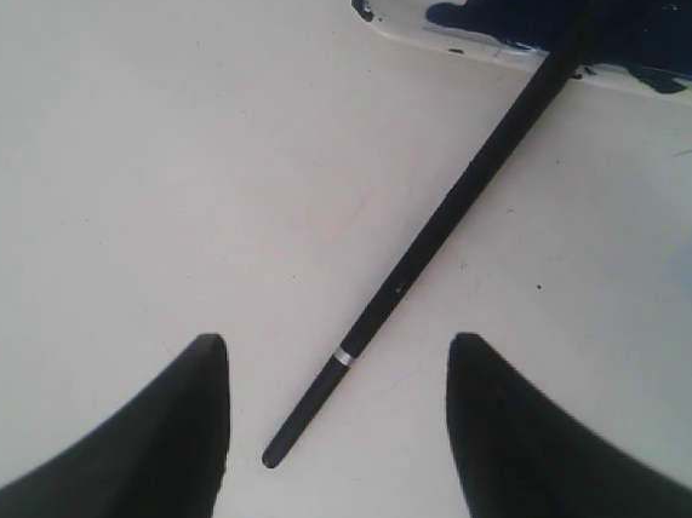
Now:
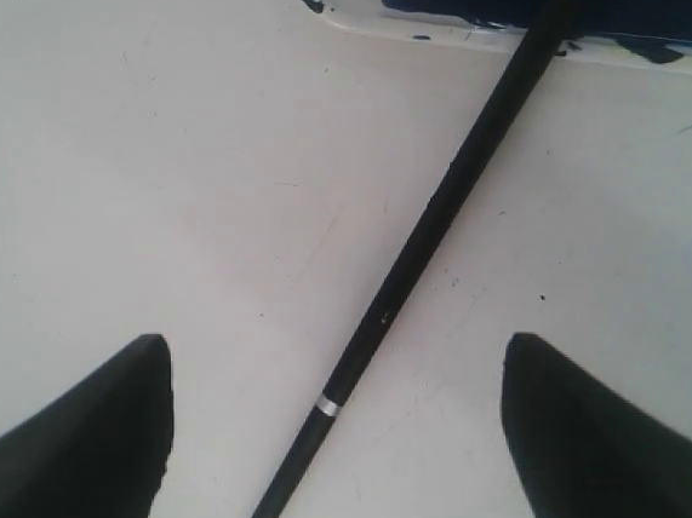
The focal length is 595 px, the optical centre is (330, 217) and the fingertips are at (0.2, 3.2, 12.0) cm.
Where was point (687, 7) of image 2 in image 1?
out of view
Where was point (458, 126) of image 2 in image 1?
[480, 130]
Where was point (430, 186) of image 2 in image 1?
[450, 179]
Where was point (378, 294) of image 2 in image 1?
[396, 268]
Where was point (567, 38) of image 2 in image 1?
[584, 63]
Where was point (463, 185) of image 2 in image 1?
[478, 183]
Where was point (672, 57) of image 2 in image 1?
[675, 89]
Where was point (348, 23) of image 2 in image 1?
[392, 32]
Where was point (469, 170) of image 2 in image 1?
[485, 170]
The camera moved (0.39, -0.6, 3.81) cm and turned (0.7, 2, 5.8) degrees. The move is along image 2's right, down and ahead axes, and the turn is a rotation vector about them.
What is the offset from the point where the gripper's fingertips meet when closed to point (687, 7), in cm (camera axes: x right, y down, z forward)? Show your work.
Match in image 1: out of view, so can't triangulate
Depth ≈ 24.0 cm
Right of the camera ≈ 14.2 cm
Down from the camera ≈ -8.4 cm
From the fingertips = (right, down, depth) − fingertips = (14.2, -8.4, 24.0) − (0.2, 3.2, 12.0) = (14.0, -11.6, 12.0) cm
Between the fingers? no
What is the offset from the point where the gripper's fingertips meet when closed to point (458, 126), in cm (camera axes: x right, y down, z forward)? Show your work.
Match in image 1: (480, 130)
Lens distortion: small
With the camera's turn undone = (480, 130) rotated by (-0.7, -2, -5.8) degrees = (449, 125)
Parallax in x = 449 − 458 = -9 px, too small to triangulate
Depth ≈ 24.4 cm
Right of the camera = (x − centre x) × depth ÷ focal length = (458 − 330) × 24.4 ÷ 595 = 5.2 cm
Down from the camera = (y − centre y) × depth ÷ focal length = (126 − 217) × 24.4 ÷ 595 = -3.7 cm
From the fingertips = (right, down, depth) − fingertips = (5.2, -3.7, 24.4) − (0.2, 3.2, 12.0) = (5.0, -6.9, 12.4) cm
Between the fingers? no
